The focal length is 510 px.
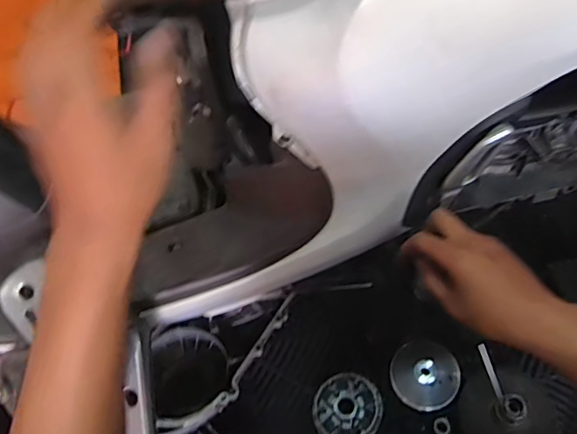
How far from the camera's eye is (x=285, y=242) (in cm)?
60.4

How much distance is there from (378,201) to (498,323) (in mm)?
190

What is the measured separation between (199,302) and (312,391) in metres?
0.32

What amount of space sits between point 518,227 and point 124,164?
795 mm

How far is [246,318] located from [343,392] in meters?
0.21

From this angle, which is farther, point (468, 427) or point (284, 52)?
point (468, 427)

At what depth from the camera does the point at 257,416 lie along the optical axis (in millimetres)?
835

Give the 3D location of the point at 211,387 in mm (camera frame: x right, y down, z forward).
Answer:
(-125, 277, 855)

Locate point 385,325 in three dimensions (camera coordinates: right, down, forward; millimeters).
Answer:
(165, 183, 860)

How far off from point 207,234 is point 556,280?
0.63 m

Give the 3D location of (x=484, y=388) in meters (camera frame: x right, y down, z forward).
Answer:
(0.296, 0.258, 0.765)

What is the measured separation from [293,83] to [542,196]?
19.97 inches

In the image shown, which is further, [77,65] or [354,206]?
[354,206]

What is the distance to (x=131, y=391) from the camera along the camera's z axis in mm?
594

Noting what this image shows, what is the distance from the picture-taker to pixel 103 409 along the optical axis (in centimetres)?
31.9

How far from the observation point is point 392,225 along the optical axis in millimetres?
577

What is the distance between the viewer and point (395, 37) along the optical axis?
0.46 m

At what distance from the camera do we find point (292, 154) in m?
0.54

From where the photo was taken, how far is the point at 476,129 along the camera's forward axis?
1.627ft

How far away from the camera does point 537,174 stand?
31.06 inches

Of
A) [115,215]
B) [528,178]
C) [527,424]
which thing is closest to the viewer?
[115,215]

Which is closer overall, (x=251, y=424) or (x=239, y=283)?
(x=239, y=283)

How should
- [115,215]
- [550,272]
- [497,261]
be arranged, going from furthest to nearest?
[550,272] → [497,261] → [115,215]
